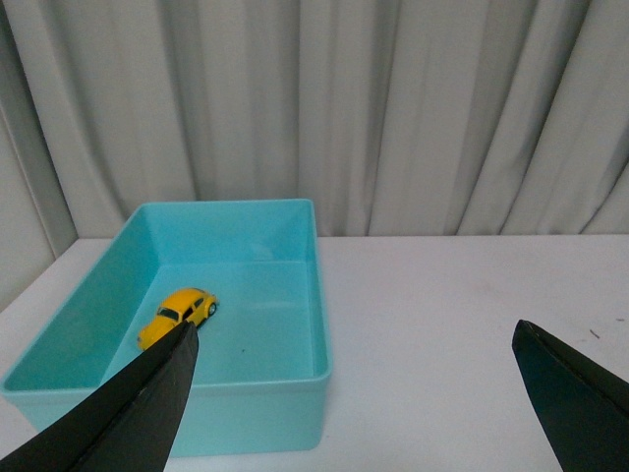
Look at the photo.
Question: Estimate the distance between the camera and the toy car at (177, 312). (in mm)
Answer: 433 millimeters

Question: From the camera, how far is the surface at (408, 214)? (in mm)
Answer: 639 millimeters

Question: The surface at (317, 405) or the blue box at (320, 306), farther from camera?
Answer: the blue box at (320, 306)

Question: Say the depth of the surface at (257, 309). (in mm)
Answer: 495 millimeters

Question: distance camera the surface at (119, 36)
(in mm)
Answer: 491 millimeters

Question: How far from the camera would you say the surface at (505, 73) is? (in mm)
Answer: 545 millimeters

